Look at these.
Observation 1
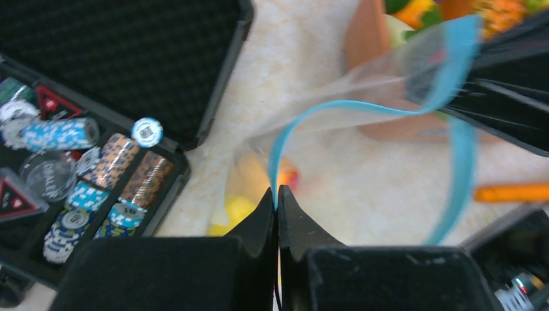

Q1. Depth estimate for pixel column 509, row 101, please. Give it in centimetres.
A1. The depth is 14.2 centimeters.

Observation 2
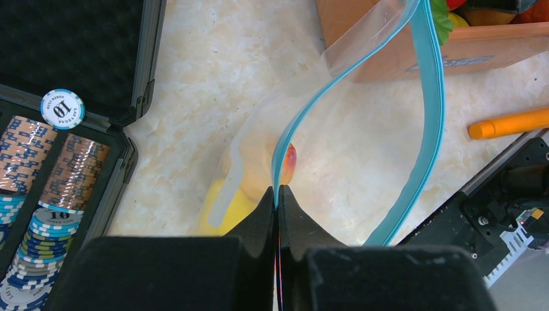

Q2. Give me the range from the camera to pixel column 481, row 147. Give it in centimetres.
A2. Roughly 44.2 centimeters from the viewpoint.

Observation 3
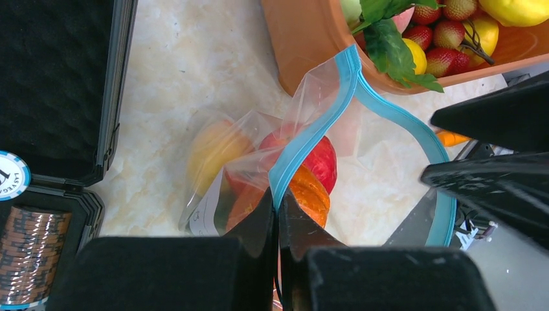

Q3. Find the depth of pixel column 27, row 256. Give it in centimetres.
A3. 21.1 centimeters.

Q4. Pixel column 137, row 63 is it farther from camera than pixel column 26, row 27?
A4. yes

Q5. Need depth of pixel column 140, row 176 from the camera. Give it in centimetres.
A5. Somewhere near 30.3 centimeters.

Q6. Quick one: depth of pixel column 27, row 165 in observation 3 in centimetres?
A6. Depth: 22.3 centimeters.

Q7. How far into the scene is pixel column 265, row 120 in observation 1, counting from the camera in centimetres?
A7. Close to 47.1 centimeters.

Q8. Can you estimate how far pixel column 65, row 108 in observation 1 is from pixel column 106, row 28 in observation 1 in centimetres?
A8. 12.0 centimeters or so.

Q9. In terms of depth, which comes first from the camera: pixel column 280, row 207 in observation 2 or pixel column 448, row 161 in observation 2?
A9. Pixel column 280, row 207 in observation 2 is closer.

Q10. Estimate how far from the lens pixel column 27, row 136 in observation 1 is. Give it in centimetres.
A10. Pixel column 27, row 136 in observation 1 sits about 33.7 centimeters away.

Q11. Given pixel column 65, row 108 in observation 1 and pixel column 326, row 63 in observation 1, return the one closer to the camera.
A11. Pretty sure it's pixel column 65, row 108 in observation 1.

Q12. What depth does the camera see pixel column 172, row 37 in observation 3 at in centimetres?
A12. Its depth is about 32.3 centimeters.

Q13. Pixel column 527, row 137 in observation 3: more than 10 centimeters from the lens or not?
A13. yes

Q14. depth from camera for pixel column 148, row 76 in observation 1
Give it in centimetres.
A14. Approximately 37.7 centimeters.

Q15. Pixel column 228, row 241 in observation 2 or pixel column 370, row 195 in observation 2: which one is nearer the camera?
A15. Pixel column 228, row 241 in observation 2 is closest.

